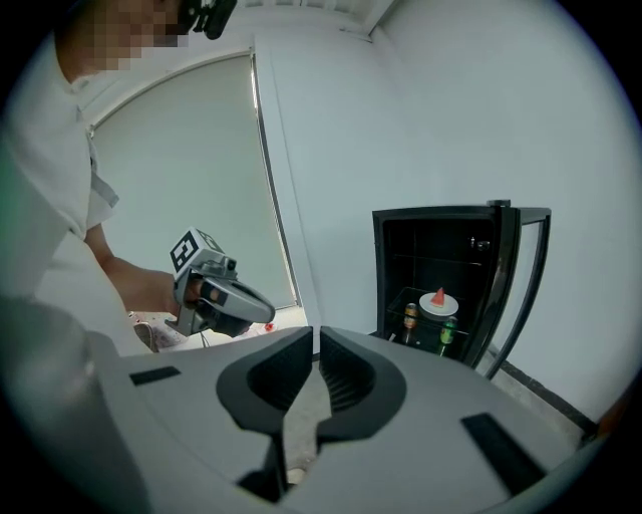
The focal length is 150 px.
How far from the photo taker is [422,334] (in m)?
0.660

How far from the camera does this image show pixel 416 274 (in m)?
0.679

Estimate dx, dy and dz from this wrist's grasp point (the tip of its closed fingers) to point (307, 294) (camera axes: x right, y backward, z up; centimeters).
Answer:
(-8.0, -82.2, -19.4)

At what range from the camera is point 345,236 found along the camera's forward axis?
2.993ft

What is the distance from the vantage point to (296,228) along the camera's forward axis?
832 millimetres

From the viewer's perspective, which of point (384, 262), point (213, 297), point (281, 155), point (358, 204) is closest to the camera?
point (213, 297)

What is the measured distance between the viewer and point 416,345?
647 mm

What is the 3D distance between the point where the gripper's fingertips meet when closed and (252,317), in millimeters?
108

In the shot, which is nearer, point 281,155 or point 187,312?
point 187,312

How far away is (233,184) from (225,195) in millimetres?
85

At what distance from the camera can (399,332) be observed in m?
0.685

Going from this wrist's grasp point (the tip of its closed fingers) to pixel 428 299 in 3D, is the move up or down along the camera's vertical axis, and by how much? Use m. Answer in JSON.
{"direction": "down", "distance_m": 0.132}

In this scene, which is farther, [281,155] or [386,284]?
[281,155]

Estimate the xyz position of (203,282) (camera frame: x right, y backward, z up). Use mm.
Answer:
(-159, -172, -37)

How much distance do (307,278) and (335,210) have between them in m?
0.440

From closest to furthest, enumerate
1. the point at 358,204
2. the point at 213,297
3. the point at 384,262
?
the point at 213,297 < the point at 384,262 < the point at 358,204

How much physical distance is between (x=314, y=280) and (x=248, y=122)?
1.122 metres

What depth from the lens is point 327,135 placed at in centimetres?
75.6

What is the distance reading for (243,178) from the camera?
0.821m

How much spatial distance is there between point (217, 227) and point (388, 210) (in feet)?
3.132

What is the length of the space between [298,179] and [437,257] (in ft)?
2.625

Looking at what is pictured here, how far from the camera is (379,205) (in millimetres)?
921

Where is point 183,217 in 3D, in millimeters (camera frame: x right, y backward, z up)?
(-893, -764, 244)

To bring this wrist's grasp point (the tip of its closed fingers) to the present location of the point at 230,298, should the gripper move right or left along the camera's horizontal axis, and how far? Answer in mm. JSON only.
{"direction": "left", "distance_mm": 106}

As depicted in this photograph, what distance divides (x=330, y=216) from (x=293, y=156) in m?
0.401

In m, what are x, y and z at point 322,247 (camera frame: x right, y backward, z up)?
(0.007, -0.892, 0.046)

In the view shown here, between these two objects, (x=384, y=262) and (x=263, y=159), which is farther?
(x=263, y=159)
